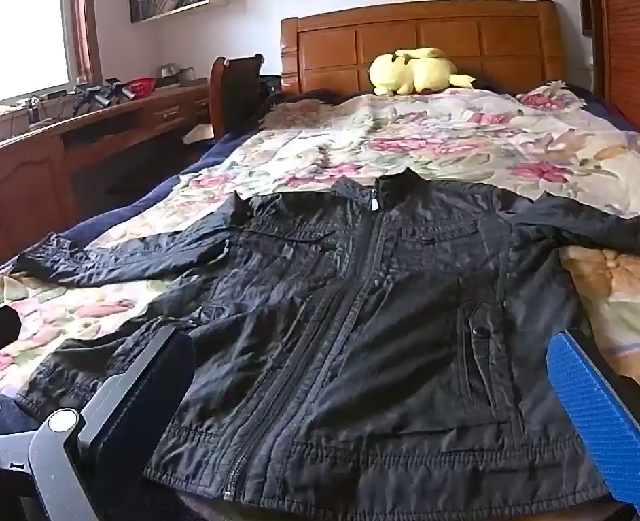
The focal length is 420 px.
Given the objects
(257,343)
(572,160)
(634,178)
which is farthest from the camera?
(572,160)

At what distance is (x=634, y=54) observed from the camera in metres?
1.028

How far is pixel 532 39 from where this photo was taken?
1616 mm

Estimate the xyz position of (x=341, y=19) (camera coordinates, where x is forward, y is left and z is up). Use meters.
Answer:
(1.867, -0.080, 1.205)

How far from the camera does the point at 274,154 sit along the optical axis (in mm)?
1291

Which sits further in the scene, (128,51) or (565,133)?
(128,51)

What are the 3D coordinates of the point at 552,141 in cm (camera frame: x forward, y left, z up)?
(93.3, -59.7, 30.0)

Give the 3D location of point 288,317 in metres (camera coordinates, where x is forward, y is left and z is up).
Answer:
(0.416, 0.032, -0.056)

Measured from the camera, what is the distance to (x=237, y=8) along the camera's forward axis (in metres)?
2.024

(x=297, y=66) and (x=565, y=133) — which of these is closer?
(x=565, y=133)

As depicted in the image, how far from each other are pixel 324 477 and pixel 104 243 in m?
0.714

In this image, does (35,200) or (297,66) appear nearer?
(35,200)

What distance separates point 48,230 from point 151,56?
146.5cm

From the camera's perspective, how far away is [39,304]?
563 millimetres

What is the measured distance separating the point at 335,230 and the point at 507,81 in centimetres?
156.7

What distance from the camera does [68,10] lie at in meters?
1.575

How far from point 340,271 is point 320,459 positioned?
1.079ft

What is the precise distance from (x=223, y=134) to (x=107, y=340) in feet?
4.205

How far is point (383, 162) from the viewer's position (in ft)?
3.369

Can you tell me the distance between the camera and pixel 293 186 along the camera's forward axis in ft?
3.031

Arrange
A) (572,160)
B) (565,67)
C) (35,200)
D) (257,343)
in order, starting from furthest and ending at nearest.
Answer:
(565,67) > (35,200) > (572,160) > (257,343)

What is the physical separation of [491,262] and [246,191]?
0.652 m

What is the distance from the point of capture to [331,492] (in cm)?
22.6
